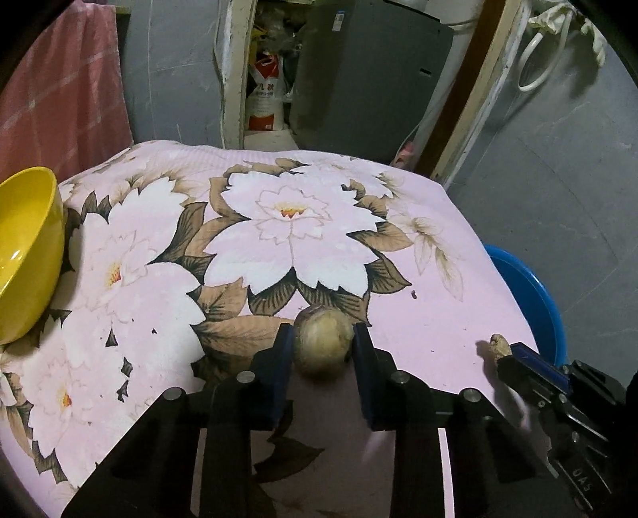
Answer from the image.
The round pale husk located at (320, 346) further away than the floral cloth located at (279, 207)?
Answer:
no
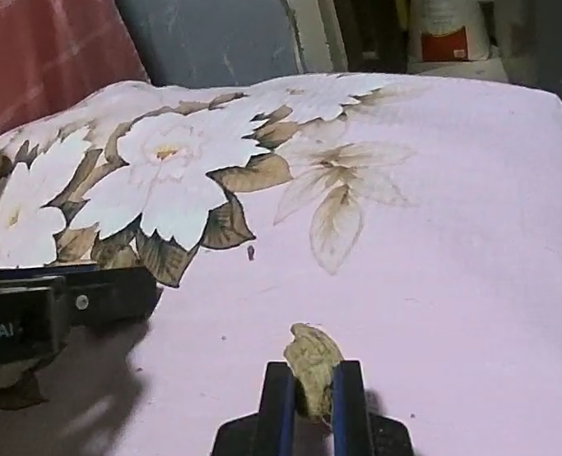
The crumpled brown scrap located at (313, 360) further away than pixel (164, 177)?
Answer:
no
